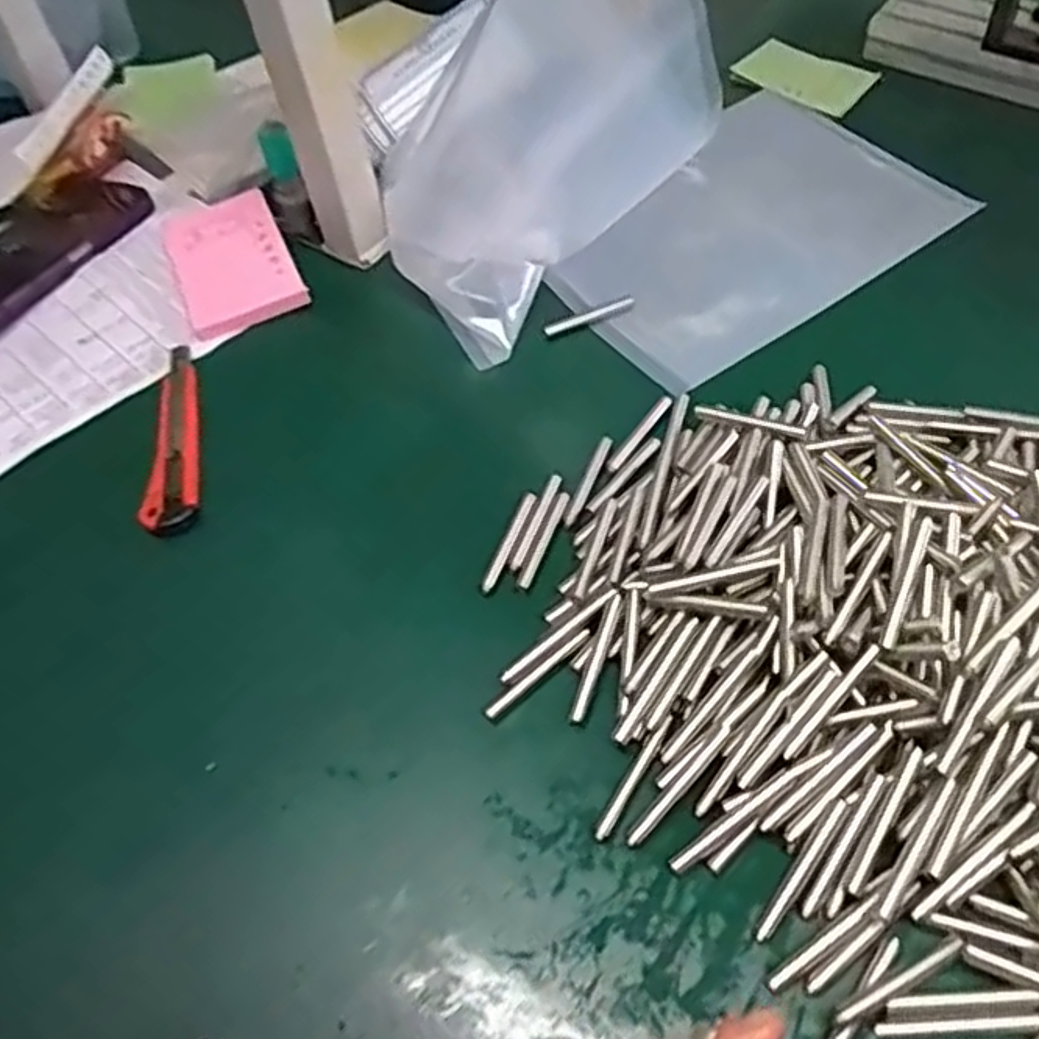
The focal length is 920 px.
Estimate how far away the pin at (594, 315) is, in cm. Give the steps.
Edge pixels: (543, 334), (635, 301)
True size across the line of sight ≈ 5.8 cm
Size in pixels = √((635 - 543)² + (334 - 301)²) = 98 px
Depth = focal length × true size / size in pixels = 920 × 5.8 / 98 = 54.4 cm
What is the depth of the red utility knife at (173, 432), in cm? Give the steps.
Edge pixels: (188, 347), (152, 535)
True size across the line of sight ≈ 10.2 cm
Size in pixels = √((188 - 152)² + (535 - 347)²) = 191 px
Depth = focal length × true size / size in pixels = 920 × 10.2 / 191 = 49.1 cm
